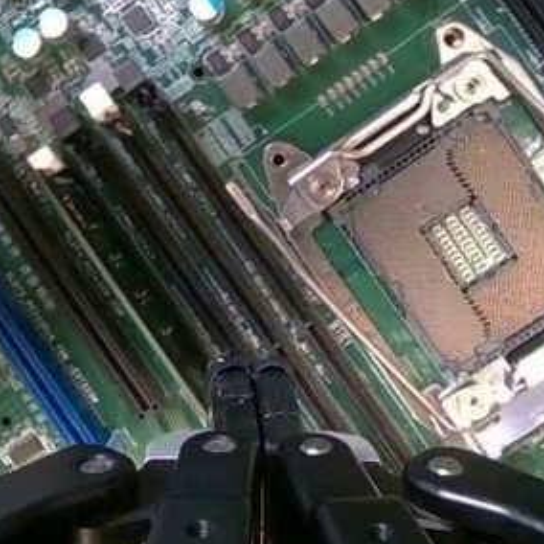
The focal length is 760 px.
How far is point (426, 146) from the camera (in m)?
0.199
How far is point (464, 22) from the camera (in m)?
0.201
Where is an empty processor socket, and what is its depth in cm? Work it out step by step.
Position in the image: (472, 236)
Edge pixels: (407, 158), (535, 332)
Span in pixels = sqrt((535 - 407)^2 + (332 - 158)^2) = 216 px
Real span ≈ 5.7 cm
Depth = focal length * real span / span in pixels = 760 * 5.7 / 216 = 20.1 cm
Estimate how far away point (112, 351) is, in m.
0.202
